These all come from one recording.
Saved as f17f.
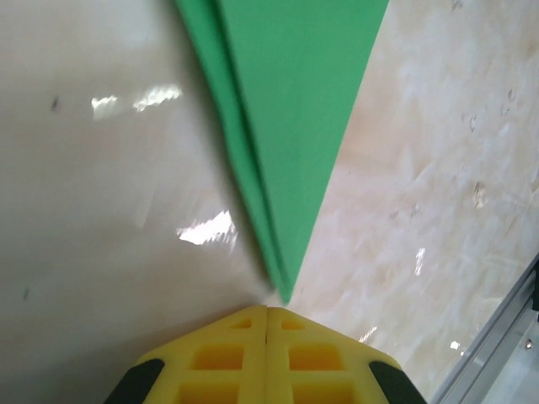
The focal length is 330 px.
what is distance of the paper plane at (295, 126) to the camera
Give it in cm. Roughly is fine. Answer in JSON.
{"estimate_cm": 9}
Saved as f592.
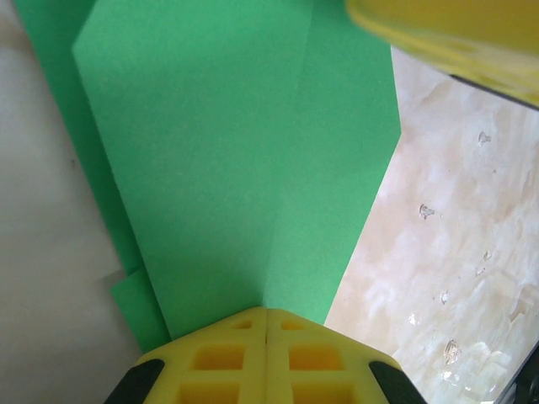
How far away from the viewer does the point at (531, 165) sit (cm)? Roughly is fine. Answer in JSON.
{"estimate_cm": 20}
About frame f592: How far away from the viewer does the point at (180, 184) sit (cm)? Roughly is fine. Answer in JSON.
{"estimate_cm": 7}
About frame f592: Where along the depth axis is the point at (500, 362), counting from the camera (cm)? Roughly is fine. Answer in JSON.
{"estimate_cm": 24}
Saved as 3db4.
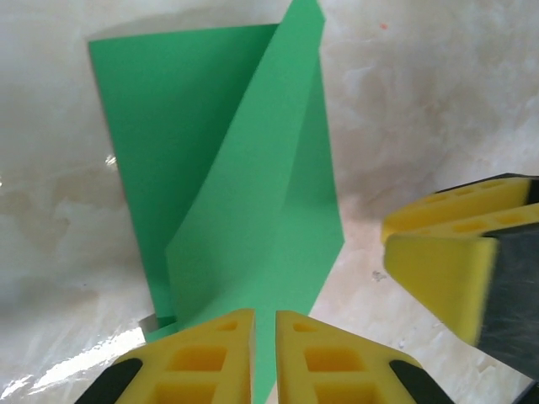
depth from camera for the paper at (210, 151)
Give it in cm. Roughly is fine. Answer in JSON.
{"estimate_cm": 13}
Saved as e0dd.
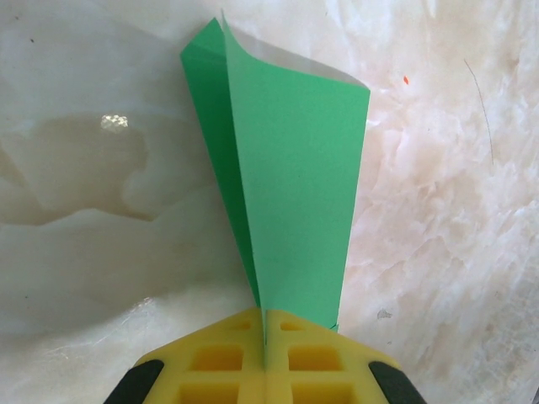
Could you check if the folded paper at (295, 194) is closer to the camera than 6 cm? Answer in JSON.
{"estimate": false}
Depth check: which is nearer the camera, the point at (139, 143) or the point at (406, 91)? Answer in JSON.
{"estimate": "point at (139, 143)"}
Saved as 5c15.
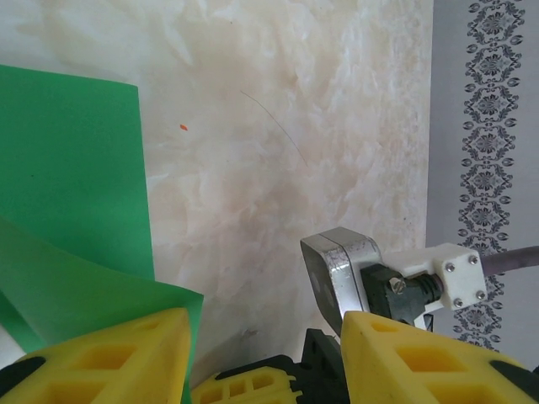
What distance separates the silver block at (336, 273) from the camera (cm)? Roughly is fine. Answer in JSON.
{"estimate_cm": 12}
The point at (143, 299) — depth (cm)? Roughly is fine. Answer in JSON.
{"estimate_cm": 8}
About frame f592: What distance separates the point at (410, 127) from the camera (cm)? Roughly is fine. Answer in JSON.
{"estimate_cm": 12}
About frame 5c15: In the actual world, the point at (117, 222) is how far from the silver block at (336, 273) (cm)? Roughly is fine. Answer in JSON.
{"estimate_cm": 8}
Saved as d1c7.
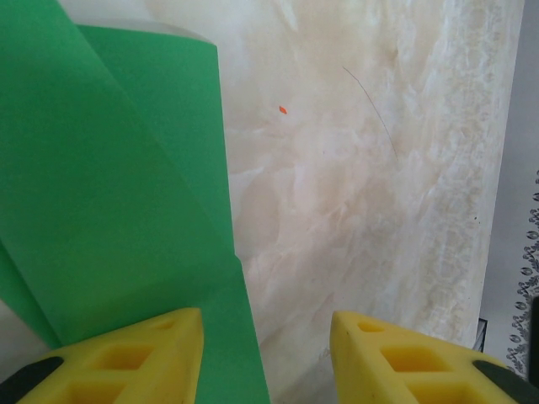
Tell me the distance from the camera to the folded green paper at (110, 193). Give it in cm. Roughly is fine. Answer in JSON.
{"estimate_cm": 7}
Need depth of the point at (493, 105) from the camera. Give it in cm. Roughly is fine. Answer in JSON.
{"estimate_cm": 37}
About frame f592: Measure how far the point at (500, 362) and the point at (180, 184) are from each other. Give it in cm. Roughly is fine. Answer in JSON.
{"estimate_cm": 29}
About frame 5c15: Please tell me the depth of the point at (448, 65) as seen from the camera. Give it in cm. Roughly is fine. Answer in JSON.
{"estimate_cm": 51}
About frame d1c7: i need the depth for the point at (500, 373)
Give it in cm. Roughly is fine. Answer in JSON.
{"estimate_cm": 6}
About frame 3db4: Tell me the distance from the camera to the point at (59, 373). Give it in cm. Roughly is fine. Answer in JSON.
{"estimate_cm": 11}
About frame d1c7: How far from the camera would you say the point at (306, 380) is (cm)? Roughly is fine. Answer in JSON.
{"estimate_cm": 15}
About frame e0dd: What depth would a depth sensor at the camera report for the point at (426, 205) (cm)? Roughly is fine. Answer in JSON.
{"estimate_cm": 17}
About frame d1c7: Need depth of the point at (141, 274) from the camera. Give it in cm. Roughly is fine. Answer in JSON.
{"estimate_cm": 8}
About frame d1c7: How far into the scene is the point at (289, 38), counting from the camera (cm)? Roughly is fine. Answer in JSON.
{"estimate_cm": 11}
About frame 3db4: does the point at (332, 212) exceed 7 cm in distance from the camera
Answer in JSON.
{"estimate": true}
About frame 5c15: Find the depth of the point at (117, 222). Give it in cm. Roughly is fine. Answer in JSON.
{"estimate_cm": 12}
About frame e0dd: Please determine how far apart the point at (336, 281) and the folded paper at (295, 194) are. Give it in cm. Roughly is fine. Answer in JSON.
{"estimate_cm": 5}
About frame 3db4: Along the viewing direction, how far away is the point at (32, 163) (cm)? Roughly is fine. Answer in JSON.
{"estimate_cm": 10}
